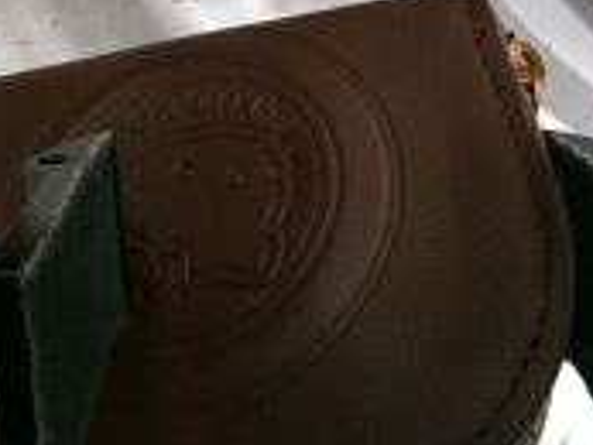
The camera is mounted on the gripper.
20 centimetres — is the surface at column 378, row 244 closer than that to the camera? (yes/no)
Yes
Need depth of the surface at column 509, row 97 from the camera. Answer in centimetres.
9.3 centimetres
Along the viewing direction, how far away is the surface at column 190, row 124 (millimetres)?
102 millimetres
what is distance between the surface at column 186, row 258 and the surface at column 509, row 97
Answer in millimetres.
44 millimetres
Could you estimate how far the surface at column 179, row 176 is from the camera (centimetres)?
9.7 centimetres
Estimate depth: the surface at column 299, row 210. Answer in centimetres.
8.9 centimetres
